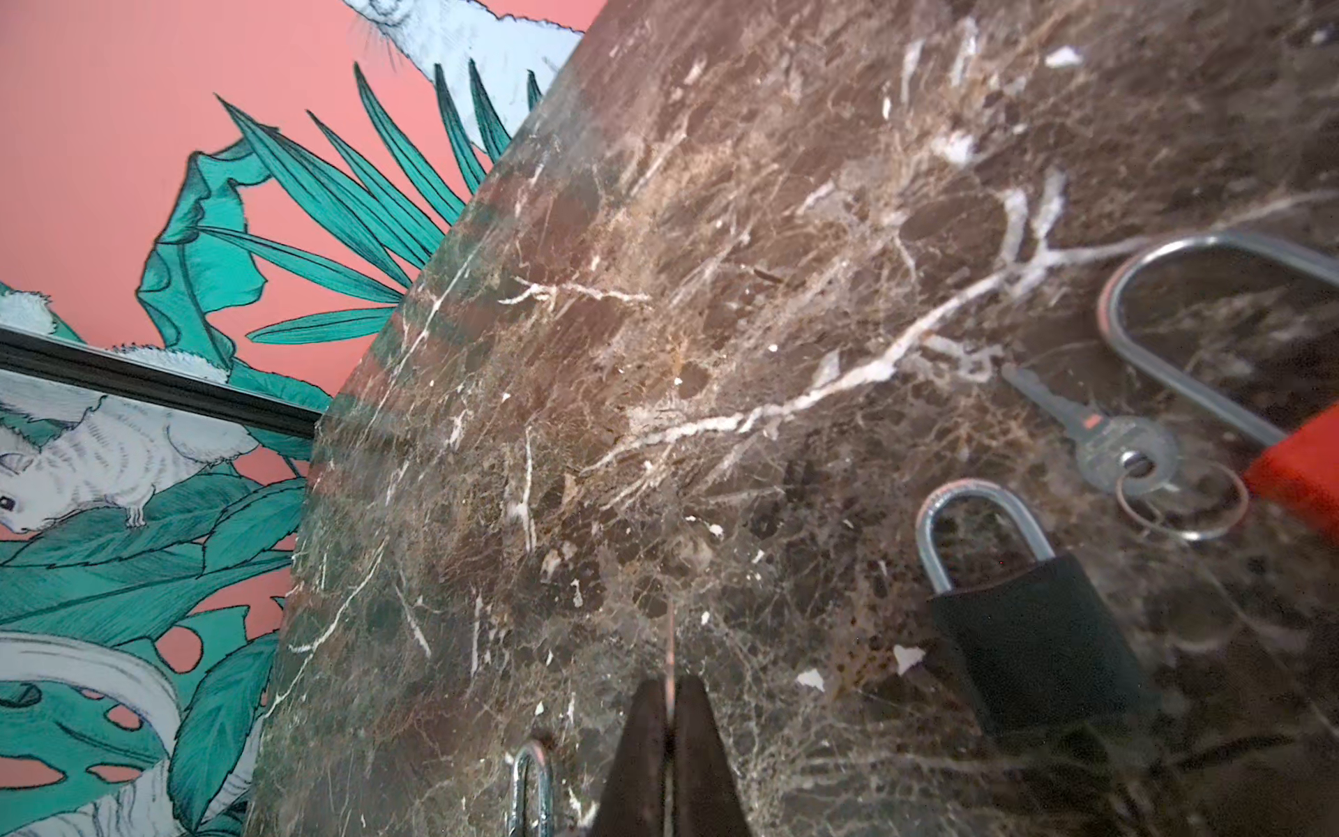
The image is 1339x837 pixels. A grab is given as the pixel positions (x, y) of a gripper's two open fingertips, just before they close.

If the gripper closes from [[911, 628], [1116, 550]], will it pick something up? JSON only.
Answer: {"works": true}

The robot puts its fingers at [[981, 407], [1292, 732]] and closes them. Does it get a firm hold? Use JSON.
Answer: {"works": false, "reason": "slips"}

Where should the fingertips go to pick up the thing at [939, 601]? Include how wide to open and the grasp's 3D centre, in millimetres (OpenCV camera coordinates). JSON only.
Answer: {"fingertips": [[894, 620], [1149, 552]], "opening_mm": 53, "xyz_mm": [81, 35, 111]}

